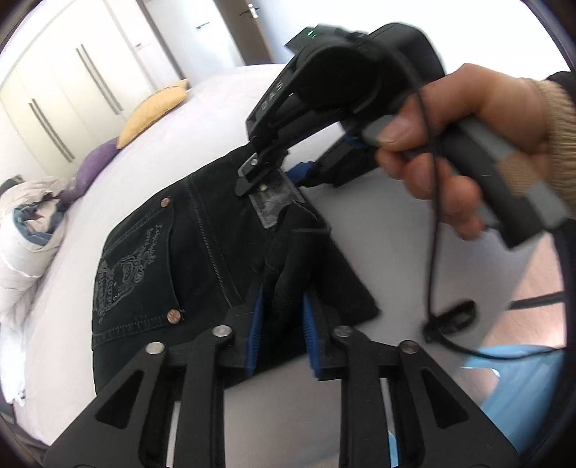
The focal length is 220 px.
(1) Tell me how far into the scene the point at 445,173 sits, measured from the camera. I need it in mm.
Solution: around 87 millimeters
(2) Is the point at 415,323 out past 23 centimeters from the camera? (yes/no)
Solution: no
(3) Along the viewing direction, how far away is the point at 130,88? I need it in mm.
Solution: around 1623 millimeters
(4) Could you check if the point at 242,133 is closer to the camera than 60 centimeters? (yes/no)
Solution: yes
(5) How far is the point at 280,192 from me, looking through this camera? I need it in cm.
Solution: around 18.3 centimeters
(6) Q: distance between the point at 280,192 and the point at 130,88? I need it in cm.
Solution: around 273.9 centimeters
